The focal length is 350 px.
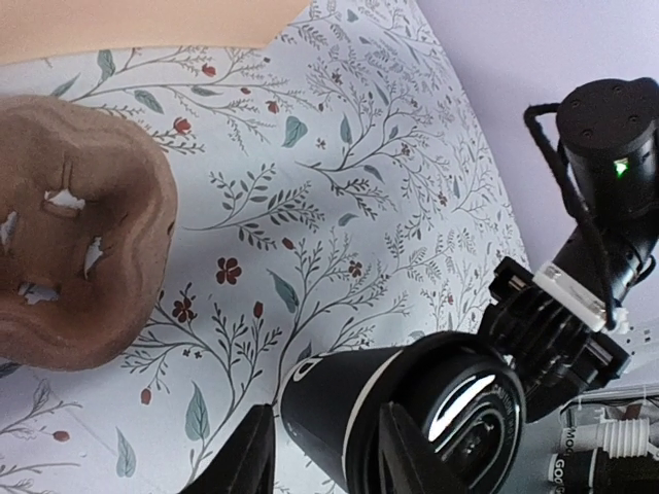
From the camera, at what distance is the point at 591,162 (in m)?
0.135

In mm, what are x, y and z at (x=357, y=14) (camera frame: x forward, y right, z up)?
(377, 39, 285)

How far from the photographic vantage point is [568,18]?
42.5 centimetres

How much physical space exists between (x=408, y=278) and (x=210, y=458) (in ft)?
0.719

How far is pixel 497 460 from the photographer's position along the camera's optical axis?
133 millimetres

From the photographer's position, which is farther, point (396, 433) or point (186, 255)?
point (186, 255)

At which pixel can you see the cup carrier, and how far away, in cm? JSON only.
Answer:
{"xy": [72, 237], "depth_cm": 13.9}

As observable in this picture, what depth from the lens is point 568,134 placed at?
0.472 ft

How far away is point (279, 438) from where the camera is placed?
0.618ft

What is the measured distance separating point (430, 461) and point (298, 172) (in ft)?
0.706

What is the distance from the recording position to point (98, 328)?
112 millimetres

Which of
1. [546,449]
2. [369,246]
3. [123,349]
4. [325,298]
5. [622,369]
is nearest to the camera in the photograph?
[123,349]

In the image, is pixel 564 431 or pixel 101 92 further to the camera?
pixel 564 431

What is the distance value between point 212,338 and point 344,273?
0.368 ft

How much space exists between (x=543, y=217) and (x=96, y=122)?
2.266 feet

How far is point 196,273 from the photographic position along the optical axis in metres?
0.183

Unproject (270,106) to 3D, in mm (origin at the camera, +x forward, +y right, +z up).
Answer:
(247, -42, 101)

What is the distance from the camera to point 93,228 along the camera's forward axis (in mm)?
146
